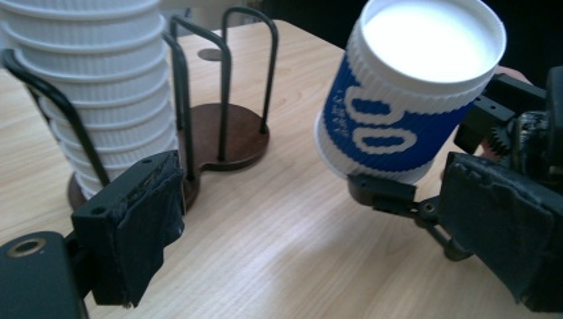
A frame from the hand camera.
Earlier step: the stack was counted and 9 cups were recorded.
Estimate depth: the cup at (408, 91). In m, please. 0.117m
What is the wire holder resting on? The wire holder is on a wooden table.
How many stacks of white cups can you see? One
Between pixel (250, 109) and pixel (276, 45), what's the distance, in m? 0.126m
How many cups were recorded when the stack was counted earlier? 9 cups
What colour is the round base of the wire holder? Dark brown
Please estimate how far pixel (93, 267) lies from the cup at (408, 91). In m, please. 0.120m
Q: distance between pixel (325, 297) and pixel (241, 242), in m? 0.078m
